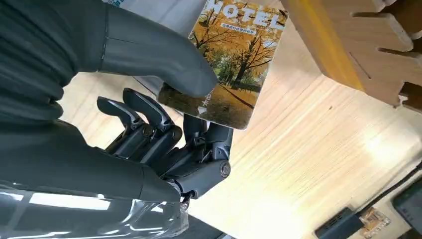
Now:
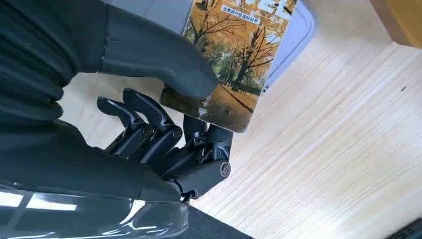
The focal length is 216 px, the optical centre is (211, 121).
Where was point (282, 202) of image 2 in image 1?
[242, 197]
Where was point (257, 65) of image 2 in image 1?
moved
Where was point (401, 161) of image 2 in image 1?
[331, 162]
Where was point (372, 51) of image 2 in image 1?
[308, 80]
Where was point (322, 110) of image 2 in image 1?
[273, 122]
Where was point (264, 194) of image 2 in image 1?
[228, 190]
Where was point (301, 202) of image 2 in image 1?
[257, 197]
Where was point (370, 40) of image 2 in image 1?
[307, 72]
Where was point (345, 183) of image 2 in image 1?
[291, 180]
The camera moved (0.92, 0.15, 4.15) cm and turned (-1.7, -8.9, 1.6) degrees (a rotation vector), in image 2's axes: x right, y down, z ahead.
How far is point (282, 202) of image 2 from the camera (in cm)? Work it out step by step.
In image 1: (242, 197)
Lens distortion: small
Corrected for the turn = (242, 197) rotated by (1.7, 8.9, -1.6) degrees = (279, 191)
Shift in y = 191 − 202 = -11 px
Pixels from centre = 191 − 121 = 70 px
Depth = (focal length × move down − pixels from centre × move ahead) ÷ shift = (216 × 0.15 − 70 × 4.15) ÷ (-11) = (32.4 − 290.5) ÷ (-11) = -258.1 ÷ (-11) = 23.5 cm
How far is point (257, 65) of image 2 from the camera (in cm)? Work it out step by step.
In image 1: it moved, so can't triangulate
Depth by eye ≈ 12.1 cm
